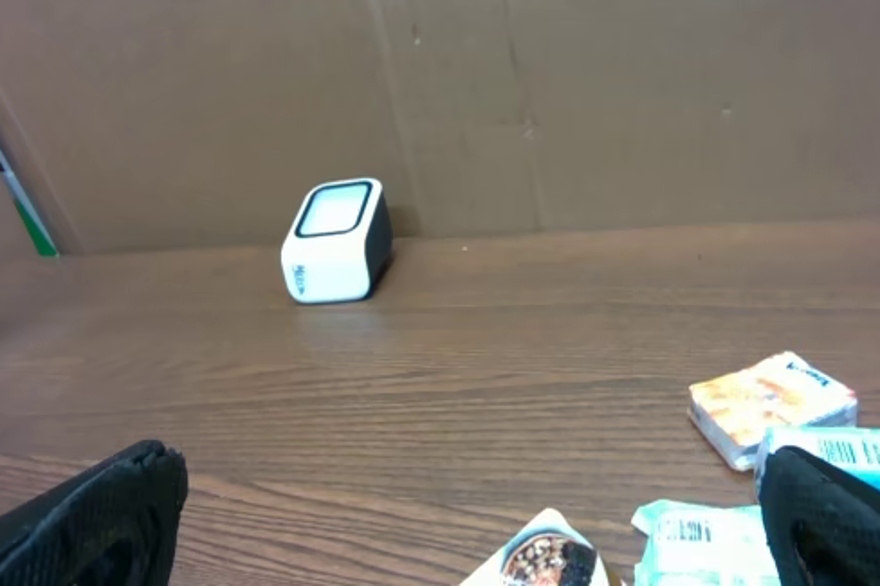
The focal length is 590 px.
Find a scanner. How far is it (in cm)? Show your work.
Position in the image: (339, 237)
Opposite edges: (285, 241), (392, 241)
Size in pixels = 392 − 285 = 107 px
Real size ≈ 11.0 cm
Distance from the camera = focal length × real size / size in pixels = 590 × 11.0 / 107 = 60.7 cm
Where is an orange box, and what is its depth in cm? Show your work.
Position in the image: (776, 408)
Opposite edges: (702, 434), (841, 382)
Size in pixels = √((841 − 702)² + (434 − 382)²) = 148 px
Real size ≈ 8.0 cm
Distance from the camera = focal length × real size / size in pixels = 590 × 8.0 / 148 = 31.9 cm
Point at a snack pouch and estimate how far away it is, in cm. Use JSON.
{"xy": [547, 558], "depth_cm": 24.8}
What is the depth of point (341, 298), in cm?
57.7
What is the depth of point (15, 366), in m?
0.583
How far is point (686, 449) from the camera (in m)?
0.334
